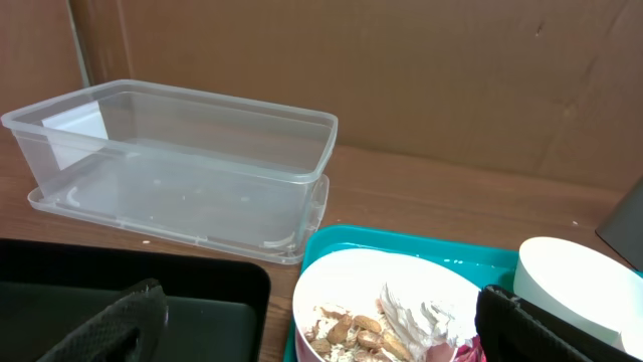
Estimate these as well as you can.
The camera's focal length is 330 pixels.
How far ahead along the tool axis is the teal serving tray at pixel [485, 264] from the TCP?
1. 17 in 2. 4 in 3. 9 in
3
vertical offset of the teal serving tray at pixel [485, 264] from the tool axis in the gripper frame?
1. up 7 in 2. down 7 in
2
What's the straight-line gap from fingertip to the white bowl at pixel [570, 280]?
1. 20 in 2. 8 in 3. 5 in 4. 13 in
4
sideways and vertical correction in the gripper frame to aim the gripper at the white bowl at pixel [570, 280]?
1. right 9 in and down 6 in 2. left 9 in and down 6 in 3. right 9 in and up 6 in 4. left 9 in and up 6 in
1
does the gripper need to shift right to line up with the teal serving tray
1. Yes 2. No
1
